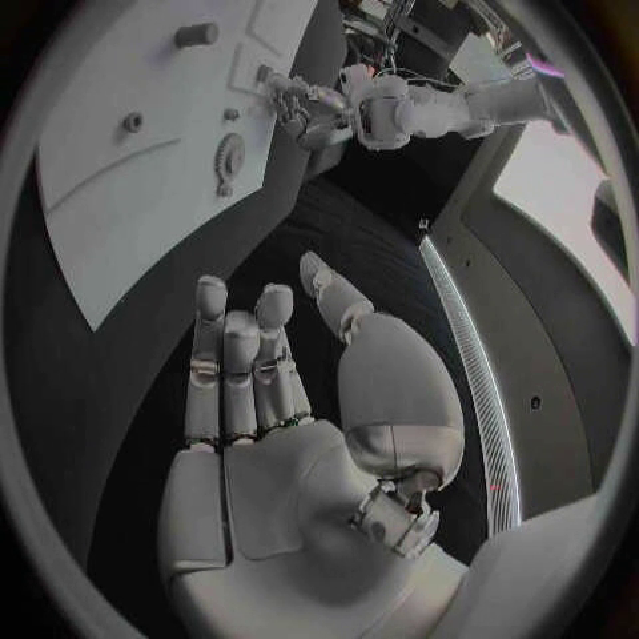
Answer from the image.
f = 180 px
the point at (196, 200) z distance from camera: 19 cm
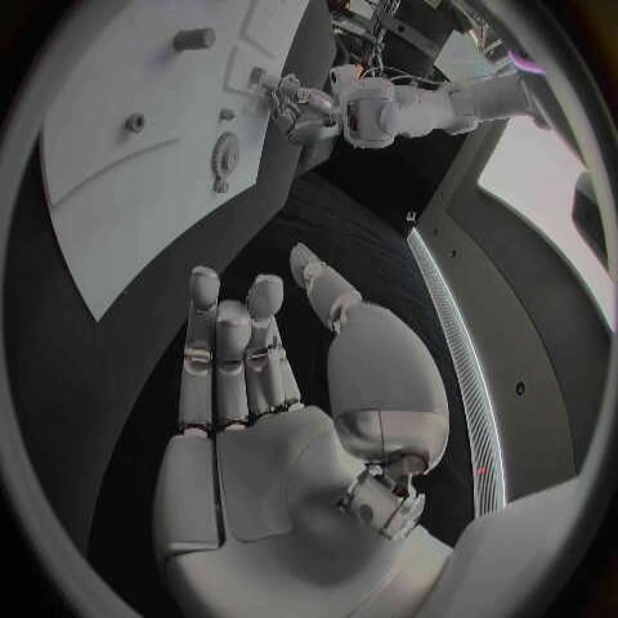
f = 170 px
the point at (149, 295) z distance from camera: 19 cm
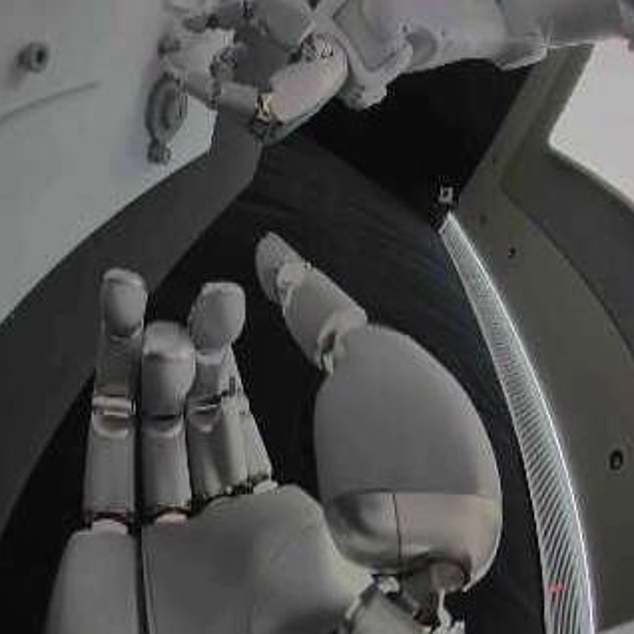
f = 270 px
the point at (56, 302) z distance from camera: 17 cm
